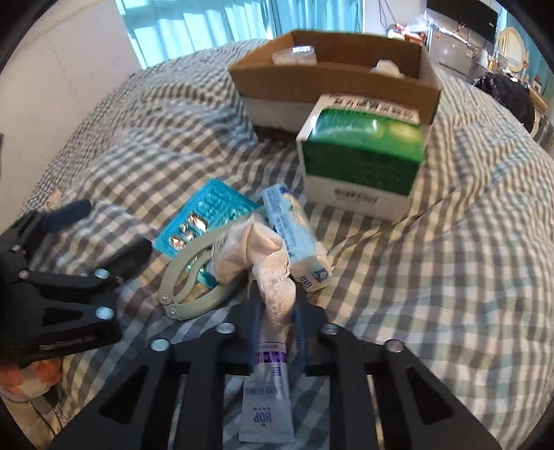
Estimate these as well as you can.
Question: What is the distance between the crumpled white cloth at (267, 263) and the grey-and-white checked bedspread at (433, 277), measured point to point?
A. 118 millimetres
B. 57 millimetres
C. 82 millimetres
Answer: A. 118 millimetres

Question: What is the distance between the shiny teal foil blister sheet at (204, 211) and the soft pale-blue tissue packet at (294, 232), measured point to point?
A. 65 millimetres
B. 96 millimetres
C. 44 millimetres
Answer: B. 96 millimetres

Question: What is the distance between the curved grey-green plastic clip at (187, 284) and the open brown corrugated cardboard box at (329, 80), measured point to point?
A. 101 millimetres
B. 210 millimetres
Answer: B. 210 millimetres

